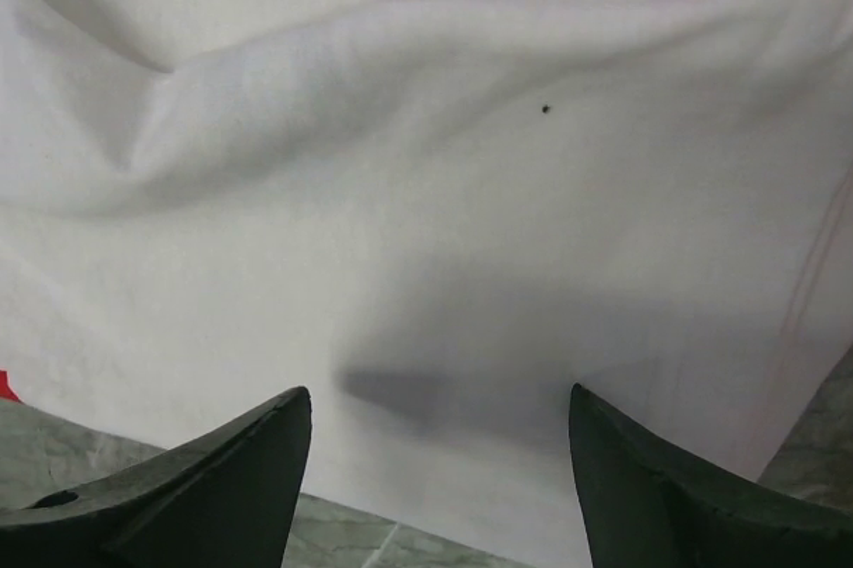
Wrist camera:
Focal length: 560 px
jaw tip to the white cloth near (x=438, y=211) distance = 5.0 cm
